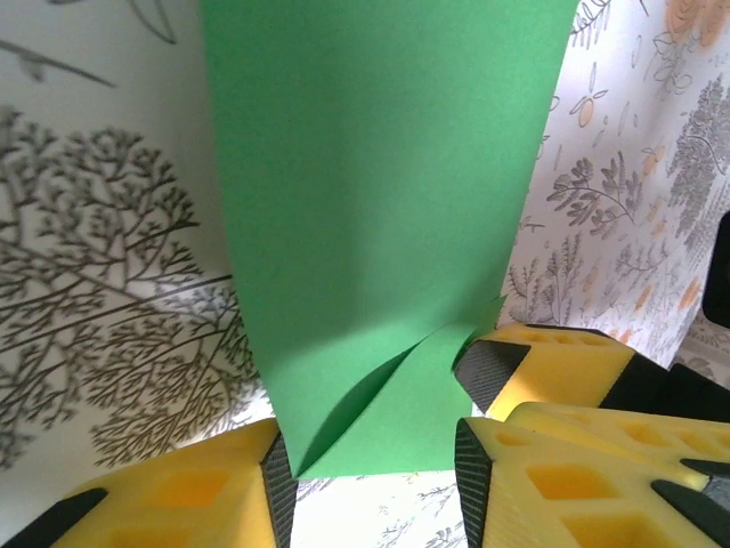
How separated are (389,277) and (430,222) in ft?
0.055

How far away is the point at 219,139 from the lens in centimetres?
7.1

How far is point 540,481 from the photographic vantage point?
0.232ft

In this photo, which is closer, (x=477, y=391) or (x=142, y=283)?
(x=142, y=283)

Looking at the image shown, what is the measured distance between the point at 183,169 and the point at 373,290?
4.9 cm

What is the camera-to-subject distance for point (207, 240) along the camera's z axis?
0.078 meters

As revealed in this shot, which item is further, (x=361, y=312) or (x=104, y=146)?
(x=361, y=312)

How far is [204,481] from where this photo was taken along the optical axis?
0.071 meters

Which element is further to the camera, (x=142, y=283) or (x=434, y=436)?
(x=434, y=436)

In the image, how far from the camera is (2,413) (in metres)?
0.067

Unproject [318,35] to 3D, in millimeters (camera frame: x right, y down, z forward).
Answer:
(-8, -39, 71)

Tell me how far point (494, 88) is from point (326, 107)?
0.153ft

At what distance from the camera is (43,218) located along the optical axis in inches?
2.38

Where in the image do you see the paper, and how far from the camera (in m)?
(376, 217), 0.095 m

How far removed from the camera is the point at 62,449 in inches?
2.95

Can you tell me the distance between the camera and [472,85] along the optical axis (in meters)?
0.097

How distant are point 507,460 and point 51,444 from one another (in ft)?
0.247

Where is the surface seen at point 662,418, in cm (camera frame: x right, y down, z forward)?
(7.4, 3.6, 11.1)
